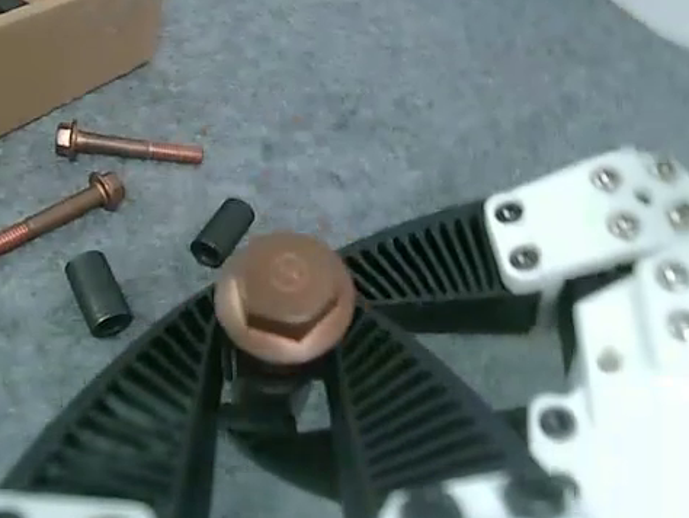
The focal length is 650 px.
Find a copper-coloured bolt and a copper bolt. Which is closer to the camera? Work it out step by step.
Copper-coloured bolt: pixel (284, 291), depth ~ 10.1 cm
Copper bolt: pixel (106, 189), depth ~ 31.0 cm
Depths: 10.1 < 31.0
Answer: copper-coloured bolt
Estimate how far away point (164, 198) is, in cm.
33.7
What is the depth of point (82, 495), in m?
0.077
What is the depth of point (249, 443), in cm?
13.3
